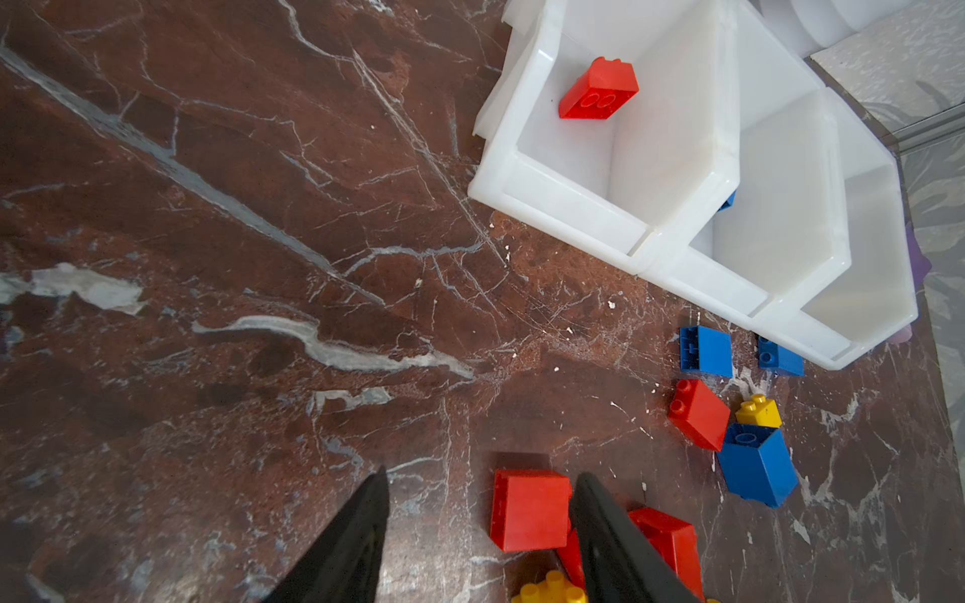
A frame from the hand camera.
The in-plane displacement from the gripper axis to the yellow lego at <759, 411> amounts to 22 cm to the right and 11 cm down.
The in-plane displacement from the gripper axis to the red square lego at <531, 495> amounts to 3 cm to the right and 7 cm down.
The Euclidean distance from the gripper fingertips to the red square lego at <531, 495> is 9 cm.
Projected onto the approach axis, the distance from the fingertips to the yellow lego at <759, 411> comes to 14 cm.
